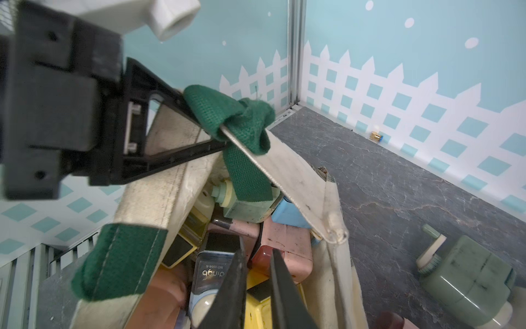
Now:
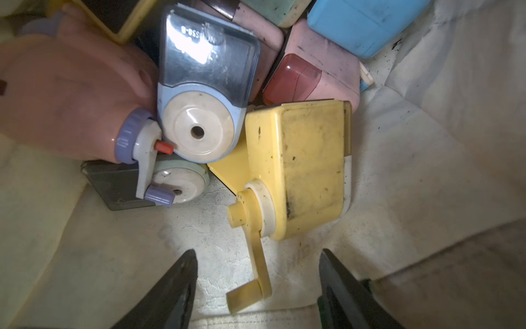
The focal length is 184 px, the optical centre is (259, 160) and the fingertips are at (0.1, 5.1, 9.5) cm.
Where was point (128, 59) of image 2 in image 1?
[175, 280]
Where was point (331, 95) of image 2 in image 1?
[292, 267]
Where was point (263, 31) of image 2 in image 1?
[247, 231]
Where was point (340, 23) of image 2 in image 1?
[290, 219]
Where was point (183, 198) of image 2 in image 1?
out of view
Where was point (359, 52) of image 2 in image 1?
[306, 227]
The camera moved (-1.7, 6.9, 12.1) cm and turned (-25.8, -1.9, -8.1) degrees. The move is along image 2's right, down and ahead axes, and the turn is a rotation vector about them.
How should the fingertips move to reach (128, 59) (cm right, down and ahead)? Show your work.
In image 1: (175, 280)
Lens distortion: small, but non-square pixels can throw off triangulation
Depth by eye ≈ 11.3 cm
Right of the camera ≈ -8.0 cm
Down from the camera ≈ -5.8 cm
Offset = (right, down, depth) − fingertips = (-8.0, -5.8, 11.3) − (0.1, 5.1, 9.5) = (-8.1, -10.9, 1.8) cm
Would closing now pinch that exact spot? no
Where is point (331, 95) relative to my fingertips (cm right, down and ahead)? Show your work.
In image 1: (292, 267)
Lens distortion: small, but non-square pixels can throw off triangulation
Depth by eye ≈ 16.0 cm
Right of the camera ≈ 6.3 cm
Down from the camera ≈ -5.3 cm
Offset = (right, down, depth) − fingertips = (6.3, -5.3, 16.0) − (0.1, 5.1, 9.5) = (6.2, -10.4, 6.5) cm
Would closing now pinch that exact spot? no
